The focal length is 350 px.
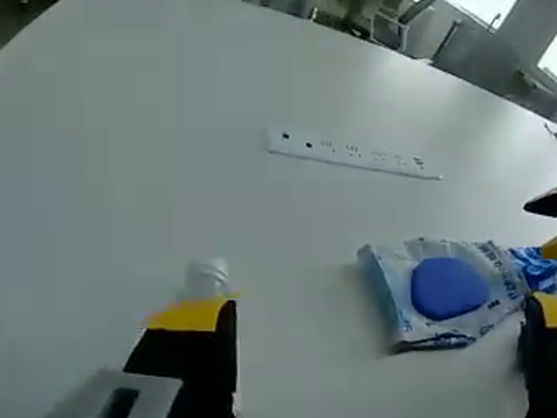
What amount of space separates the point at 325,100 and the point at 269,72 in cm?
11.1

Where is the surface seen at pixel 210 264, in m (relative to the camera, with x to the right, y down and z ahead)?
(-0.051, 0.041, 0.249)

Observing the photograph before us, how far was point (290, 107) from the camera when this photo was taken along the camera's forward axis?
1.689 ft

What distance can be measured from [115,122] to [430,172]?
467 mm

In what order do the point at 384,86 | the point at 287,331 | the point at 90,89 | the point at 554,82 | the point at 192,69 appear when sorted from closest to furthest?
the point at 287,331 → the point at 90,89 → the point at 192,69 → the point at 384,86 → the point at 554,82

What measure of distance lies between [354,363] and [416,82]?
783mm

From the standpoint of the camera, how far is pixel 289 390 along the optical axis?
23.9cm

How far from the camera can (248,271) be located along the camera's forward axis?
12.01 inches

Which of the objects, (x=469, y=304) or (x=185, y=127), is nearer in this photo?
(x=469, y=304)

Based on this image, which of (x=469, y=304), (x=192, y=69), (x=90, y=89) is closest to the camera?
(x=469, y=304)

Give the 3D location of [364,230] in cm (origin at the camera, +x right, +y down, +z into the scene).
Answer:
(9.6, 2.5, 38.3)

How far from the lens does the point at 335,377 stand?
0.256m

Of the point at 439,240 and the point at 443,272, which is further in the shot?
the point at 439,240

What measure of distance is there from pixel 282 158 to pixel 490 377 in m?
0.349

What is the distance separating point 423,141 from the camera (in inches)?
23.11

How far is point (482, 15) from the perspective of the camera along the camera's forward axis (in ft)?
8.508

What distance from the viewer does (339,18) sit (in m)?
3.744

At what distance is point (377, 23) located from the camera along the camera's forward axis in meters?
2.634

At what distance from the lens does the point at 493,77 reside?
177.6 cm

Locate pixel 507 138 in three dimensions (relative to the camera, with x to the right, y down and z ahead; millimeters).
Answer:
(628, -184, 788)

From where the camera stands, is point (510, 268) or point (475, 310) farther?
point (510, 268)

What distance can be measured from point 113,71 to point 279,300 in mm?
379

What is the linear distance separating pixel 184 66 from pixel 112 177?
0.257 metres
